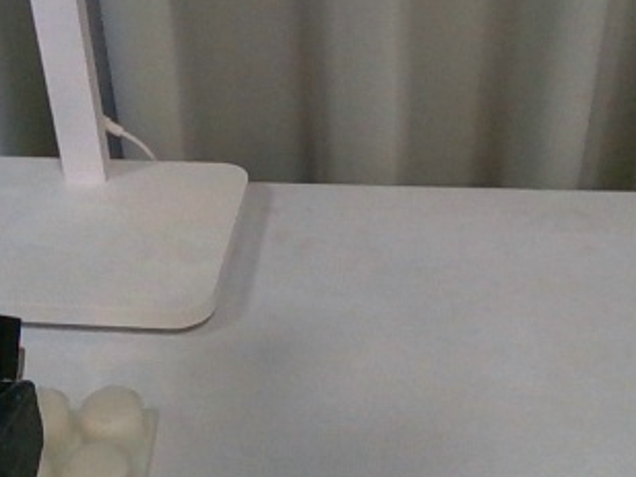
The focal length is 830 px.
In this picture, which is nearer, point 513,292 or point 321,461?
point 321,461

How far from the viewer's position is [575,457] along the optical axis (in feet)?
1.155

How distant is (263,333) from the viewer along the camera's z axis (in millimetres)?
422

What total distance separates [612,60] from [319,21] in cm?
20.2

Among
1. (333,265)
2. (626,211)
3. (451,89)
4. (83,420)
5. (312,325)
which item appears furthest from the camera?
(451,89)

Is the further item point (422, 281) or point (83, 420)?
point (422, 281)

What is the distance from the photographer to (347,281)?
1.511 feet

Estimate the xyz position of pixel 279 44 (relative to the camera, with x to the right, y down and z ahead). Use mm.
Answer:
(-27, -138, 579)

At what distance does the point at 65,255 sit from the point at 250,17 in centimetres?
21.9

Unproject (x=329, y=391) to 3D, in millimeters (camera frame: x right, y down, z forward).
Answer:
(5, 71, 386)

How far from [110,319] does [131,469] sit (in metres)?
0.113

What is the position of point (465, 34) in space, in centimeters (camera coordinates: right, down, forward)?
(10.1, -14.1, 56.6)

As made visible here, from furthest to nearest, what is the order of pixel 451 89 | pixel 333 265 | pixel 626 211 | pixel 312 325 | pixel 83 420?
1. pixel 451 89
2. pixel 626 211
3. pixel 333 265
4. pixel 312 325
5. pixel 83 420

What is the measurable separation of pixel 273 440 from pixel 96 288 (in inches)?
5.34

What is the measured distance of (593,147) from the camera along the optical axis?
602 mm

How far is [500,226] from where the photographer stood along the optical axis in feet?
1.681

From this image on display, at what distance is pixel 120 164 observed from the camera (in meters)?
0.554

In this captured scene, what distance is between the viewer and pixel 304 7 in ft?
1.855

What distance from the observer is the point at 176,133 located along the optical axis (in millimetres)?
592

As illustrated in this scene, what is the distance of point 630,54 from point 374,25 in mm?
178

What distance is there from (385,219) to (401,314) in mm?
100

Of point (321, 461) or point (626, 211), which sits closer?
point (321, 461)

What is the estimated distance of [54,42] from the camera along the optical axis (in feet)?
1.557
